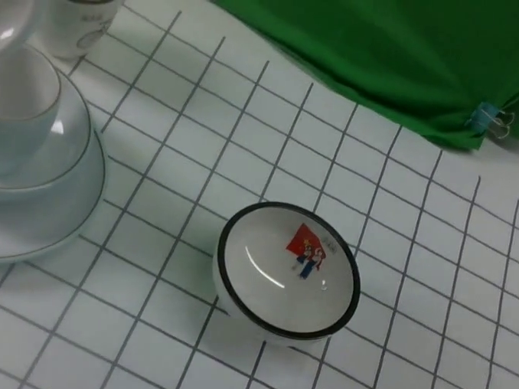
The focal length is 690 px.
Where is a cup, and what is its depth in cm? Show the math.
Position in the image: (1, 90)
Edges: (0, 54), (3, 173)
Apparent size = √((3 - 0)² + (173 - 54)²) = 119 px
Real size ≈ 7.8 cm
Depth = focal length · real size / apparent size = 690 · 7.8 / 119 = 45.2 cm
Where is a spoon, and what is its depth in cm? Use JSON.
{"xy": [1, 27], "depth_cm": 44.1}
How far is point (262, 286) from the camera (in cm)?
52.6
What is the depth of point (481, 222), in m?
0.676
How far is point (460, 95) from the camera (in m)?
0.679
